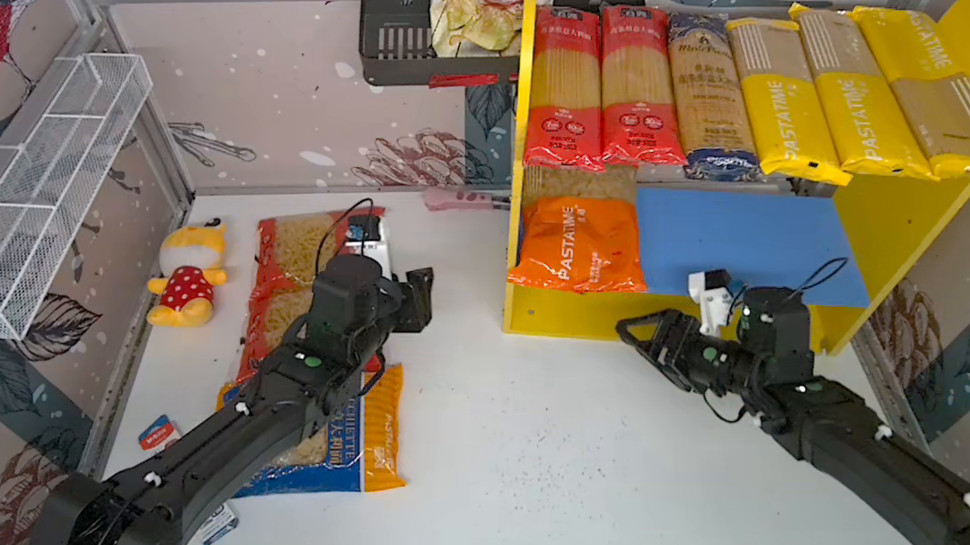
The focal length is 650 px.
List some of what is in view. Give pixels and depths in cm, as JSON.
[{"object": "dark blue spaghetti bag", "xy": [715, 123], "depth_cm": 69.6}, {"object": "yellow plush toy red dress", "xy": [191, 257], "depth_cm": 106.5}]
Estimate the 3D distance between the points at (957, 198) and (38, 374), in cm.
115.3
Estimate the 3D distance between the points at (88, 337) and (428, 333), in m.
0.515
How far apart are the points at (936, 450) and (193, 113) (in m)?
1.303
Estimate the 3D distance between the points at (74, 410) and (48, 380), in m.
0.086
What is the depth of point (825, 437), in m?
0.589
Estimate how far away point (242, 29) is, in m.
1.027
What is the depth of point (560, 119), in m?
0.701
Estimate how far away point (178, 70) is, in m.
1.083
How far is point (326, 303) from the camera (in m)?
0.636
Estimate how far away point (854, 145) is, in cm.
67.8
